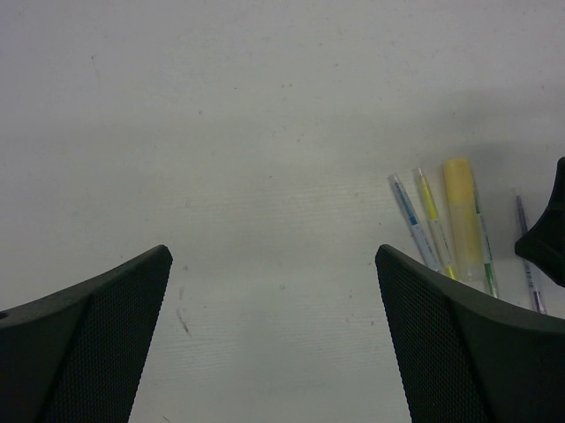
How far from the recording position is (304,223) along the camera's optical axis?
331 millimetres

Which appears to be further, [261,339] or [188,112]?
[188,112]

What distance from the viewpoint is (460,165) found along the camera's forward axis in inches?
12.85

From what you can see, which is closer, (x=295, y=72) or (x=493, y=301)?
(x=493, y=301)

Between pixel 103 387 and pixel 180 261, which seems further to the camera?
pixel 180 261

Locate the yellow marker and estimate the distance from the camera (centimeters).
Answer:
[463, 212], 32.4 centimeters

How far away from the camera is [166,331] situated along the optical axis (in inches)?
12.45

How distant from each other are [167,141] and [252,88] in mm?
100

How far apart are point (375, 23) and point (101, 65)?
28.5 cm

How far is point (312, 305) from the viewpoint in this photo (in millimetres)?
323

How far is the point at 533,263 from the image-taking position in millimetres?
333

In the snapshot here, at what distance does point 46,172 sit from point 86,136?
0.169 ft

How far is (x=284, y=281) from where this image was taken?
1.065ft

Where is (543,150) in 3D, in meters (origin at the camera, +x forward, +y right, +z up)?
(0.347, 0.261, 0.066)

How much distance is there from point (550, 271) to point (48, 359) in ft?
1.12

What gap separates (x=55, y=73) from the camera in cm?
34.1

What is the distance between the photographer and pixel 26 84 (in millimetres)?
339

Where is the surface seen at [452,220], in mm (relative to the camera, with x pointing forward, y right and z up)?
(330, 158, -6)
